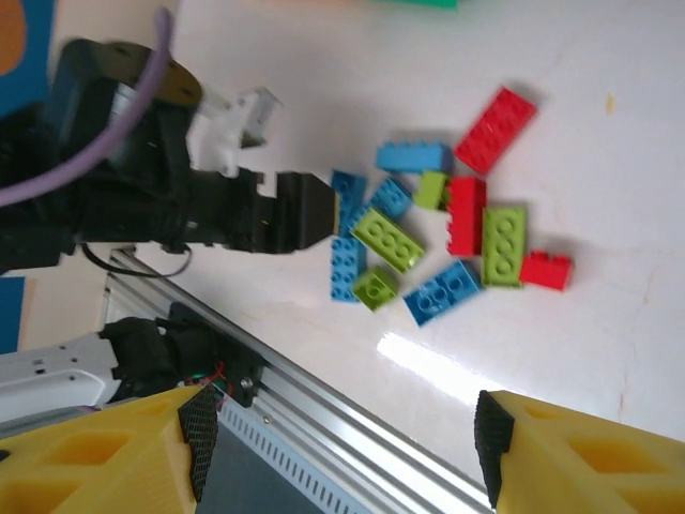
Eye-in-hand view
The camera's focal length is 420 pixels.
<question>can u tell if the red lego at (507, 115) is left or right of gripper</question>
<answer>Right, I think.</answer>
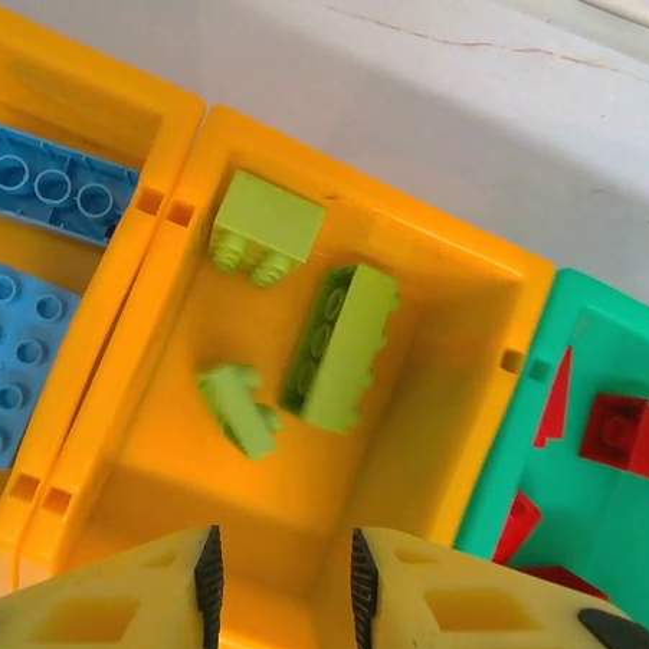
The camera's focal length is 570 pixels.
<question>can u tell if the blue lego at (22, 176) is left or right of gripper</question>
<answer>Left, I think.</answer>
